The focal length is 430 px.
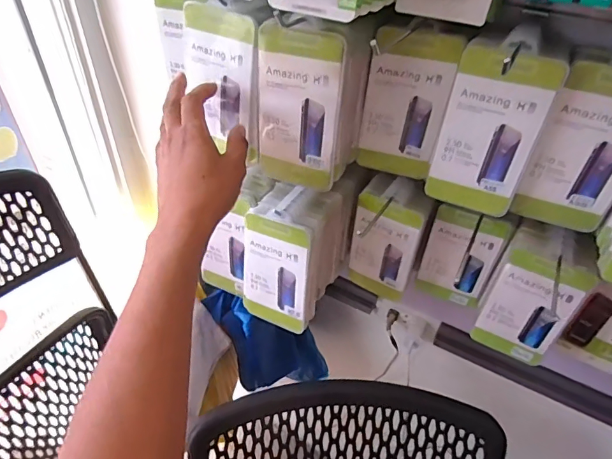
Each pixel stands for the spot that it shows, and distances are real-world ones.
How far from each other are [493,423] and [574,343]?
0.580 feet

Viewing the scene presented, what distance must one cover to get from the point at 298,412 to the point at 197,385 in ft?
0.605

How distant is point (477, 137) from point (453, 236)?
171 millimetres

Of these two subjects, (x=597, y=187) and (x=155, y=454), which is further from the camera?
(x=597, y=187)

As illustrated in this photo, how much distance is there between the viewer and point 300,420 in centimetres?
68.0

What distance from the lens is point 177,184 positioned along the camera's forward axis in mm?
383

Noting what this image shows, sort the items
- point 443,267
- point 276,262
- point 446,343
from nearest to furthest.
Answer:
point 276,262
point 443,267
point 446,343

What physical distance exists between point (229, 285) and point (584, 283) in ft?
1.486

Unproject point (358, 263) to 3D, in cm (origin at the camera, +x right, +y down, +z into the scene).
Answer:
(7.6, 5.0, 62.8)

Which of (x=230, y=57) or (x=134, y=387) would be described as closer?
(x=134, y=387)

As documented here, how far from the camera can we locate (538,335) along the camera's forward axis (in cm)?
54.8

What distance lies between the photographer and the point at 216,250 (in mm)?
613

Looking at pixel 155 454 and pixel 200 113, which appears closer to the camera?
pixel 155 454

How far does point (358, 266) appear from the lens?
632 millimetres

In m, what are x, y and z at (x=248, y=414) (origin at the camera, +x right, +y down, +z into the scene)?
(-0.089, 0.285, 0.651)

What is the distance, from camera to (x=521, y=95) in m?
0.399

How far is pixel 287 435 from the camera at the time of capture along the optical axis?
0.683 m

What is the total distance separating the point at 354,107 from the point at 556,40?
203 millimetres

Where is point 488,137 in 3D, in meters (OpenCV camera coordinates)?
(0.182, -0.092, 0.434)

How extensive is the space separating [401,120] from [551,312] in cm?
29.1

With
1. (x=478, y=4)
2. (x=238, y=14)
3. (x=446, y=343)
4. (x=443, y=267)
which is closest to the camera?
(x=478, y=4)

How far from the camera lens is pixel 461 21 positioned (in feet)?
1.271

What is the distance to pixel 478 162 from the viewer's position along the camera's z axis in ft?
1.482
